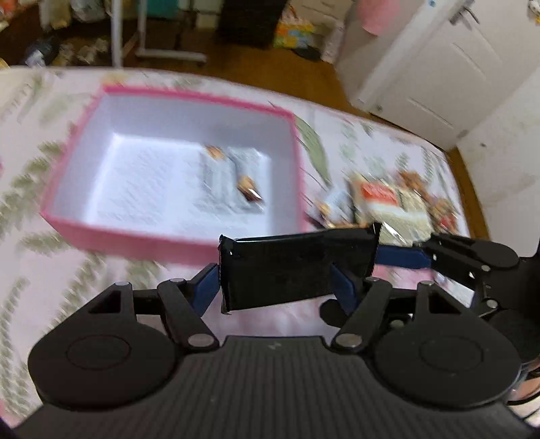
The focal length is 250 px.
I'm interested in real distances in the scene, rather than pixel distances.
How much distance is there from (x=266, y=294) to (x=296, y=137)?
0.762ft

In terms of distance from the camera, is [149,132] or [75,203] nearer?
[75,203]

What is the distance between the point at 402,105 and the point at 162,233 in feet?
5.039

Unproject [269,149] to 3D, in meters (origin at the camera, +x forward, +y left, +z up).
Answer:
(0.405, 0.006, 0.098)

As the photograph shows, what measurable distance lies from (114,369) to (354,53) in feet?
5.653

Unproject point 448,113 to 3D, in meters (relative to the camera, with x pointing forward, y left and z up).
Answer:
(1.305, -1.176, 0.637)

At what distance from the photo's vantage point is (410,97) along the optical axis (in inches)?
49.52

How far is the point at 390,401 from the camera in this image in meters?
0.037

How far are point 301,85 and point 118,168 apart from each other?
1250mm

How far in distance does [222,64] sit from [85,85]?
38.48 inches

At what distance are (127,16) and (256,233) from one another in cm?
140.2

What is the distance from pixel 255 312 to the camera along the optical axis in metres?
0.310

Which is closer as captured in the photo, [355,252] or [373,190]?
[355,252]

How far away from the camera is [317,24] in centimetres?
139.0

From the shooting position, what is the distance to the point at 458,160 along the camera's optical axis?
151.3cm

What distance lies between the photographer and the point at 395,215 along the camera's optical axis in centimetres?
38.9

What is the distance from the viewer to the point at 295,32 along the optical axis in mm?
1381

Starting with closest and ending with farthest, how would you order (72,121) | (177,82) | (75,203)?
(75,203) < (72,121) < (177,82)

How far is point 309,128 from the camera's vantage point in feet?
1.624

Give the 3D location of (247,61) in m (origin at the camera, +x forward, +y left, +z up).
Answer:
(1.270, 0.150, 0.845)

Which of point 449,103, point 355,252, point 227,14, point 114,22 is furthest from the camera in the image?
point 449,103

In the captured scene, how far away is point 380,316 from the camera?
2.78 inches

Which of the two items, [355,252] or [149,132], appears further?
[149,132]
